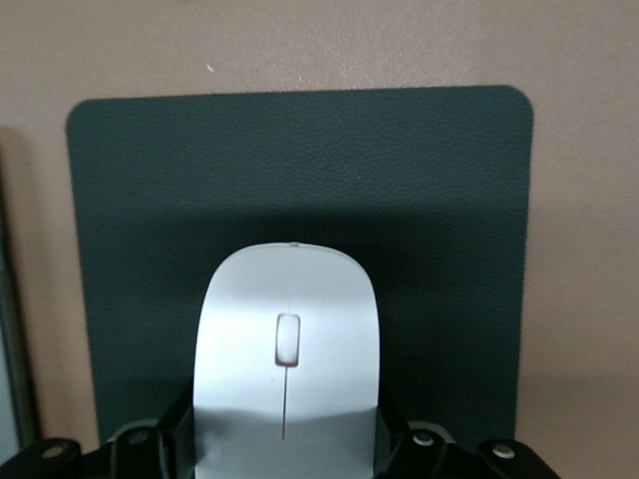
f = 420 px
Question: Give the depth of point (533, 125) relative to the camera.
Answer: 14.0 cm

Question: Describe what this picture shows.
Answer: A white computer mouse is over a dark green, leather-textured mat on a tan surface, with black gripper parts at the bottom edge.

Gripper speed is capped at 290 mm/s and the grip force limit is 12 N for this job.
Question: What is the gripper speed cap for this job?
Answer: The gripper speed is capped at 290 mm/s.

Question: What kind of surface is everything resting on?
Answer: It looks like a plain tan or light brown tabletop.

Question: How far does point (49, 82) lie from the point of view of this shot?
Answer: 14.5 cm

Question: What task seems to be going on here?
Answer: Handling a computer mouse

